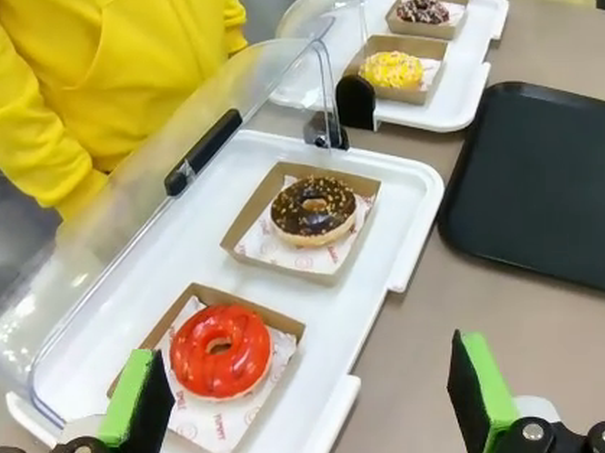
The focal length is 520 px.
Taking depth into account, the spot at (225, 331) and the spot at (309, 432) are twelve centimetres apart.
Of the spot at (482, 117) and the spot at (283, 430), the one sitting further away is the spot at (482, 117).
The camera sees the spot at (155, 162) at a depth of forty-one centimetres.
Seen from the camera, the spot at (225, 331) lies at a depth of forty-six centimetres.
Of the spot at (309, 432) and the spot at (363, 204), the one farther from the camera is the spot at (363, 204).
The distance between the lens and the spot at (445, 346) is forty-seven centimetres.
